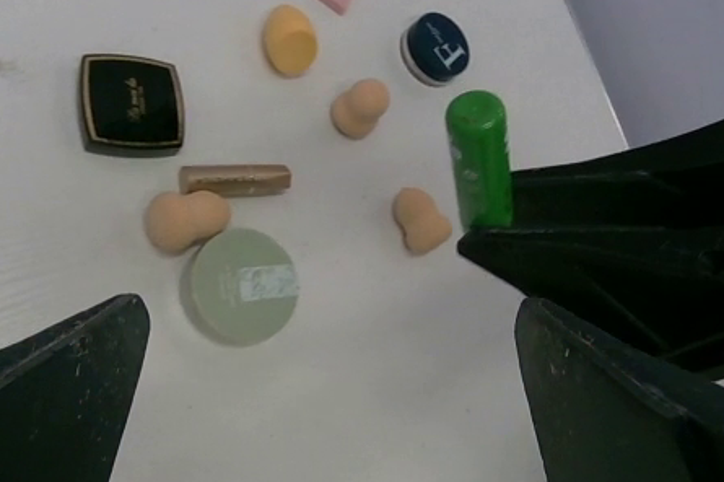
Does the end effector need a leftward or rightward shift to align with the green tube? Right.
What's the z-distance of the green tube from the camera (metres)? 0.18 m.
